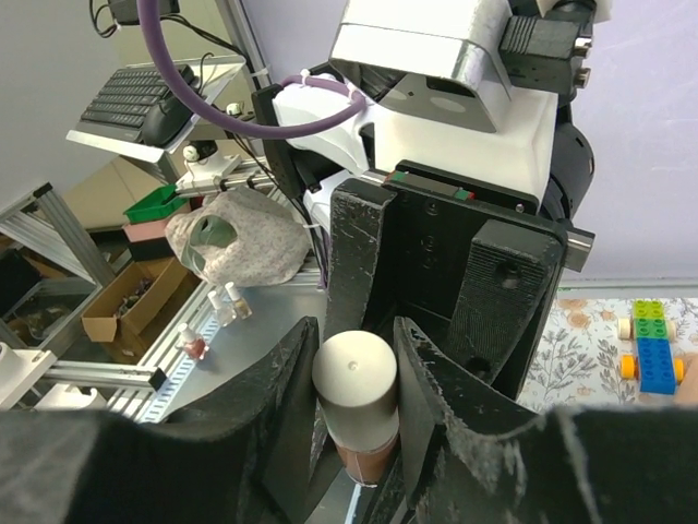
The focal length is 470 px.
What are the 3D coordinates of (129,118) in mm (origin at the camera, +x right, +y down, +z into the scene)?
(-341, -222, 737)

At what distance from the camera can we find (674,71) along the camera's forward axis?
0.545 metres

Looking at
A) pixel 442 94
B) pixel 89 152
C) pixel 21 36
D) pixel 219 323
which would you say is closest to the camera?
pixel 442 94

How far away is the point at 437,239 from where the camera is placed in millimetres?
153

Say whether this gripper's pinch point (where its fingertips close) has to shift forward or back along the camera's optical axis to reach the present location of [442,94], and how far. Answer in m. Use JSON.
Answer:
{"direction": "back", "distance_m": 0.028}

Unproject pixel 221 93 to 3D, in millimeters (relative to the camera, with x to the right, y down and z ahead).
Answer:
(-180, -239, 675)

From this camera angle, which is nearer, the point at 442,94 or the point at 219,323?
the point at 442,94

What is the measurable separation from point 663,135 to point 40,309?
9.075 feet

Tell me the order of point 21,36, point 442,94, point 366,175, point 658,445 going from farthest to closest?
point 21,36 → point 366,175 → point 442,94 → point 658,445

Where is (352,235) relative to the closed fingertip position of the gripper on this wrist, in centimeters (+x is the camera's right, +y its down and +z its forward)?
(-0.1, -2.9, 0.7)

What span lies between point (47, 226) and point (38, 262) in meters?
0.534

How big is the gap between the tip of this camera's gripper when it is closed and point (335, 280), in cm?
2.2

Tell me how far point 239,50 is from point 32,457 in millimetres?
718

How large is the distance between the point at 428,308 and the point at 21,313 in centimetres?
290.6

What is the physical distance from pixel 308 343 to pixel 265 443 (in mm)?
52

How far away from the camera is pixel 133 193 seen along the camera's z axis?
2714 mm

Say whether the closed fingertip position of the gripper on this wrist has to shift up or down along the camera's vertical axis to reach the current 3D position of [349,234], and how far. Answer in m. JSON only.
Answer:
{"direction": "up", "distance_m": 0.029}

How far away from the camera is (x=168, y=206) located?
90.78 inches

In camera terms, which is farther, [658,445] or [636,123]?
[636,123]

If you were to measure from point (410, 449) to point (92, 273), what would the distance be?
2.472 metres

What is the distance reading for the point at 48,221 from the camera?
2095 millimetres

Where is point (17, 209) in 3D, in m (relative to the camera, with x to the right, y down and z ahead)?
(-1.347, -0.215, 1.932)

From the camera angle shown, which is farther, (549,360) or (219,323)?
(219,323)

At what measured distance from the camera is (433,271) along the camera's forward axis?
0.522 ft

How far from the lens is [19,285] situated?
7.945ft

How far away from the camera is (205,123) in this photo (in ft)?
2.544

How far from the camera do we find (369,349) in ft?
0.425
